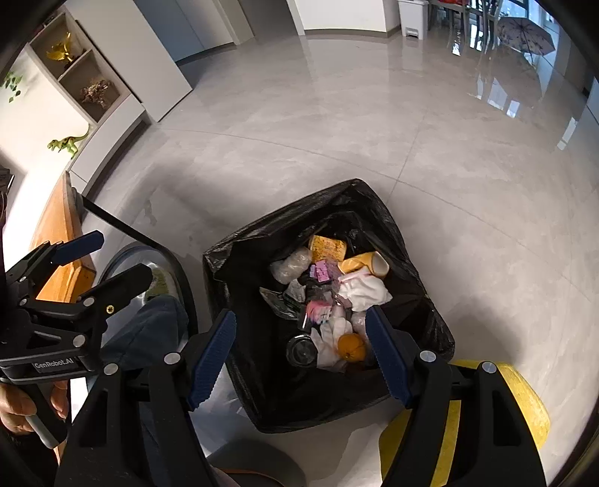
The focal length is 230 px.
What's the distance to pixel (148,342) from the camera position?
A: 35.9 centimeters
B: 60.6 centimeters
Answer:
A: 35.9 centimeters
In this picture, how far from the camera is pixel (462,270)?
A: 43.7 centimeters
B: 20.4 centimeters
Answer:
A: 43.7 centimeters
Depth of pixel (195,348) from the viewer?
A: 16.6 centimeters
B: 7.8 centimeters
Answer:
B: 7.8 centimeters
